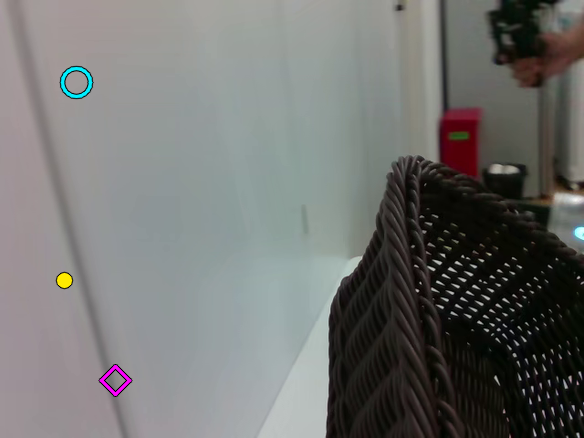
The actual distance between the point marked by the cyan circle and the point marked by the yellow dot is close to 11.2 centimeters.
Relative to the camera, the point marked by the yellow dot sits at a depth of 31.3 centimeters.
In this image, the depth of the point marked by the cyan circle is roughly 31.8 centimeters.
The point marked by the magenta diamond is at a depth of 35.6 centimeters.
